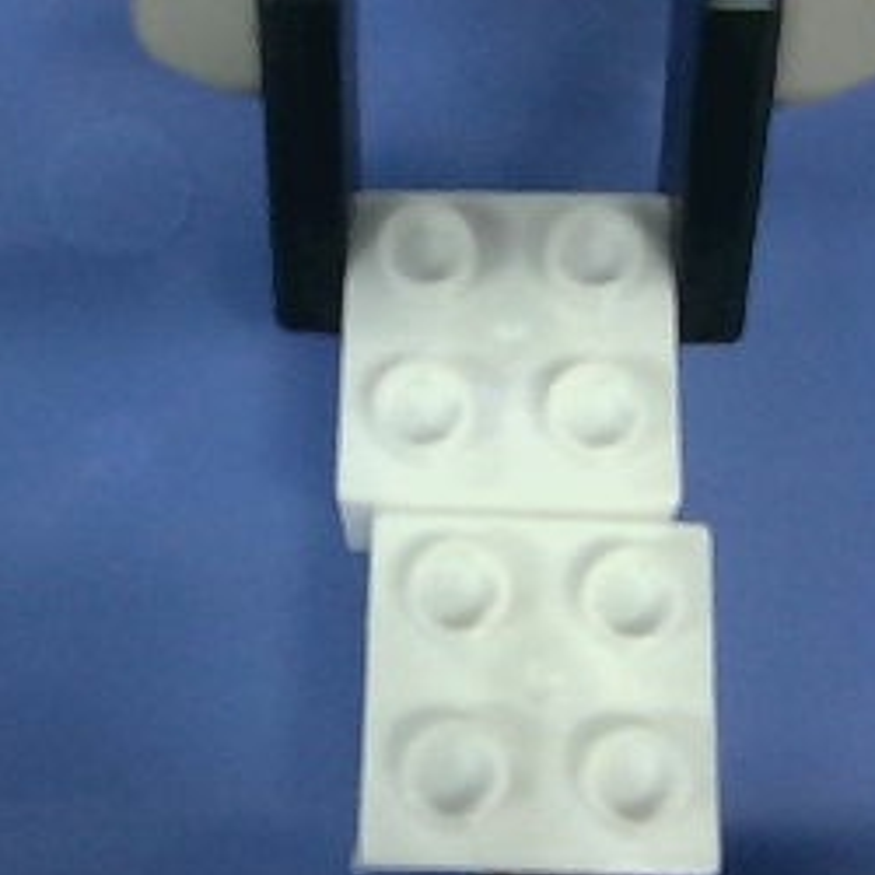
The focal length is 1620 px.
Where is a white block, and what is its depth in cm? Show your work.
Pixel: (537, 694)
Edges: (538, 869), (551, 520)
Size in the image = sqrt((551 - 538)^2 + (869 - 520)^2) = 349 px
Actual size: about 3.0 cm
Depth = focal length * actual size / size in the image = 1620 * 3.0 / 349 = 13.9 cm
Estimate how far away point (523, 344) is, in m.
0.152
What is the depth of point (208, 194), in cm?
17.7
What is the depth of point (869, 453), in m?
0.173
